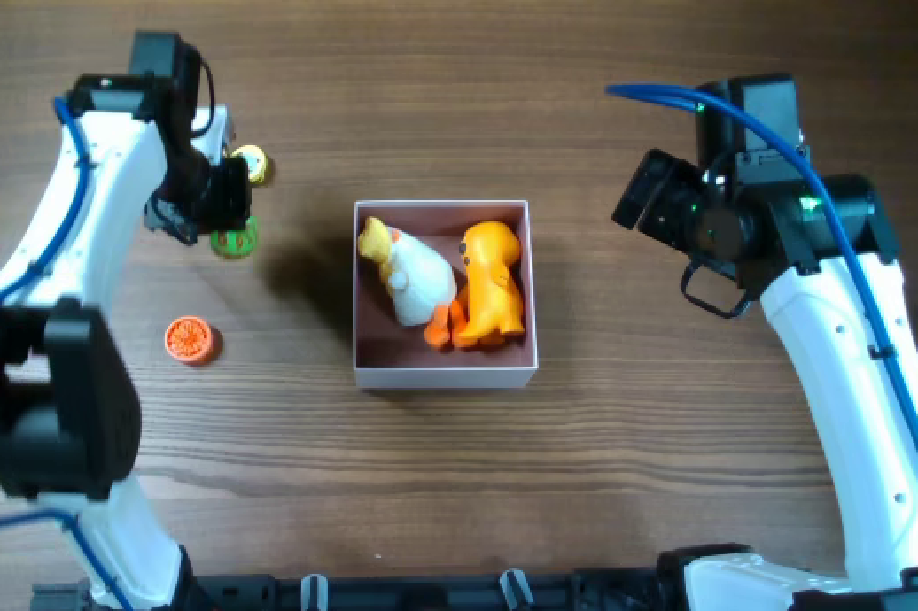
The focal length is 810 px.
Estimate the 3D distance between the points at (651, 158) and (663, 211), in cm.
4.9
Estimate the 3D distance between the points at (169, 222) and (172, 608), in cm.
34.8
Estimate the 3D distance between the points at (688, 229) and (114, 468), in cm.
44.8
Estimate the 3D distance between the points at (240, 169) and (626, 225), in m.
0.361
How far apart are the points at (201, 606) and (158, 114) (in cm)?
44.0
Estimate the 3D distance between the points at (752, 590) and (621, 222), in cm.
30.3
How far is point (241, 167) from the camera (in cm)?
77.5
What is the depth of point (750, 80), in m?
0.522
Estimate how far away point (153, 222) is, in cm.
77.6
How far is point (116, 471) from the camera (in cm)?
50.0
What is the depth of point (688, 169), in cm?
65.0
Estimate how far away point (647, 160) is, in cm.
67.3
